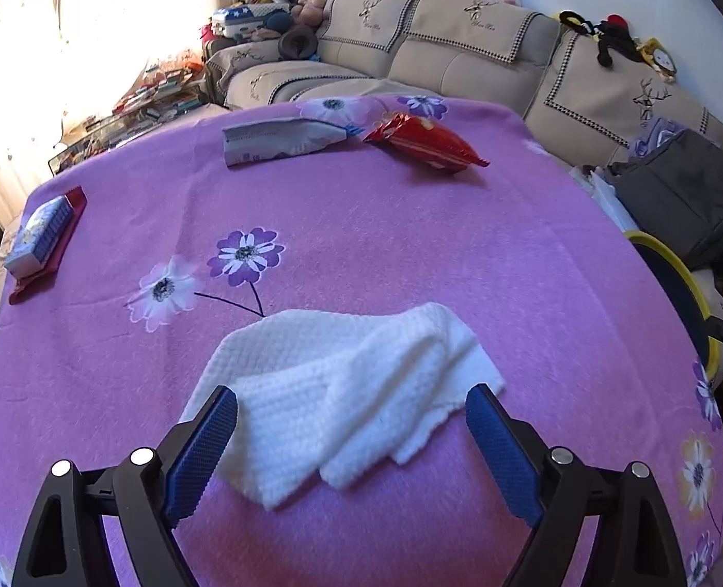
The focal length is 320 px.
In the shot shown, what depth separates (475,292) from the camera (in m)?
0.18

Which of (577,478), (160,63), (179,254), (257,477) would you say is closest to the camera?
(577,478)

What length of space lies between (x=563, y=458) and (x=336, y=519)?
0.287ft

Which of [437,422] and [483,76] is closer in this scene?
[437,422]

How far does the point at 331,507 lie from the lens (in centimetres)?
10.6

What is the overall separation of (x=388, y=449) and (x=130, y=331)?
15.1 centimetres

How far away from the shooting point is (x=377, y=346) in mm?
116

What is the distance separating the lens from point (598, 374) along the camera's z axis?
14.5 centimetres

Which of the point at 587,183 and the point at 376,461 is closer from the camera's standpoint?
the point at 376,461

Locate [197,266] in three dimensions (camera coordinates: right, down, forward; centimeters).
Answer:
(-10.1, -1.8, 17.7)

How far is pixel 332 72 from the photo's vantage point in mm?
1313

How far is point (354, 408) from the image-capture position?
10.9 cm

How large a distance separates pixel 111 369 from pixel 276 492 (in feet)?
0.38

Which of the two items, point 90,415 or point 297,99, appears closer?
point 90,415

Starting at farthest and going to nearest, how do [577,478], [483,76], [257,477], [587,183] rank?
[483,76] > [587,183] > [257,477] > [577,478]

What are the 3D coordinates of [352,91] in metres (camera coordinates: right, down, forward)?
(-0.024, -0.759, 1.022)

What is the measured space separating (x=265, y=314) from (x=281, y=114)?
22.1cm

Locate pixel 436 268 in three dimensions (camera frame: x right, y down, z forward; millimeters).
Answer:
(44, -15, 184)

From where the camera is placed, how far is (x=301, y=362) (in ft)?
0.43

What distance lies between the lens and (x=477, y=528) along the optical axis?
100 millimetres

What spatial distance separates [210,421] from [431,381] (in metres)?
0.08

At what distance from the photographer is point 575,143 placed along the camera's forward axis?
844 millimetres

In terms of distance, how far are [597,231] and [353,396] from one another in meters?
0.27
